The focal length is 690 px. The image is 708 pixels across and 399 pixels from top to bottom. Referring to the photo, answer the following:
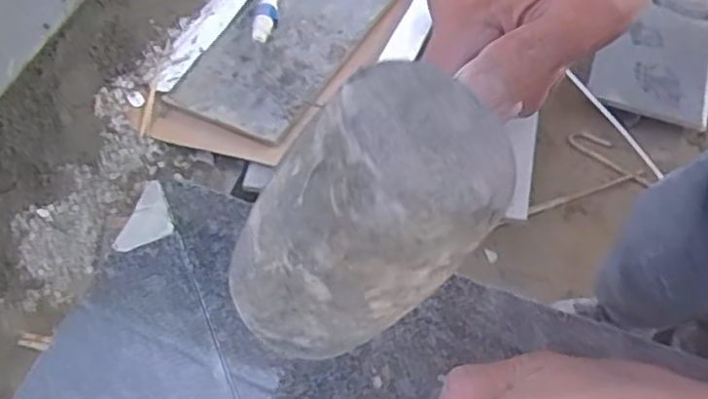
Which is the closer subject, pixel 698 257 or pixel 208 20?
pixel 698 257

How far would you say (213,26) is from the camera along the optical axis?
1.922 meters

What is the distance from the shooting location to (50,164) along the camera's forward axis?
1.644 metres

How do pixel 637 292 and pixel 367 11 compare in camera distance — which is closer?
pixel 637 292

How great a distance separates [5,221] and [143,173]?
328 millimetres

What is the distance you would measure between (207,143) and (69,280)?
0.439 meters

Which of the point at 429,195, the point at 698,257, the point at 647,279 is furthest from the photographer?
the point at 647,279

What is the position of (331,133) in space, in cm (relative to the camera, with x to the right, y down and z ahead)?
(-0.6, -1.7, 17.8)

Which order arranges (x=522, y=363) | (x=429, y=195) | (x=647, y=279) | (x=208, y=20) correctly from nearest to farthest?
(x=429, y=195), (x=522, y=363), (x=647, y=279), (x=208, y=20)

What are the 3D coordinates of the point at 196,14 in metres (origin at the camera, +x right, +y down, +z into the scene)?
(-0.445, -0.525, 1.947)

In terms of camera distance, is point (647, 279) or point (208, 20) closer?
point (647, 279)

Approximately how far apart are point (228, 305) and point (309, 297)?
13.4 cm

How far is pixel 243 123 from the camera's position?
1.616 metres

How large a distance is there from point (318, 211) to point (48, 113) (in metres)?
1.697

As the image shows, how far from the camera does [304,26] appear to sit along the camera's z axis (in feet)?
5.899

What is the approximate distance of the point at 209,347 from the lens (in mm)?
314

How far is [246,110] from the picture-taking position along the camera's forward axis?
1627 millimetres

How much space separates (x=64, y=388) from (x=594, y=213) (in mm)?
1405

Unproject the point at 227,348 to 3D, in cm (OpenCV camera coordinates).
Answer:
(-5.8, 6.8, 31.4)

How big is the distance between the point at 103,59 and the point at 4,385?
860mm

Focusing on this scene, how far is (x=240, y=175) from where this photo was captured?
159.8cm

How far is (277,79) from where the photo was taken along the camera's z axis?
166.8cm

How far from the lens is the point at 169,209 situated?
0.353m
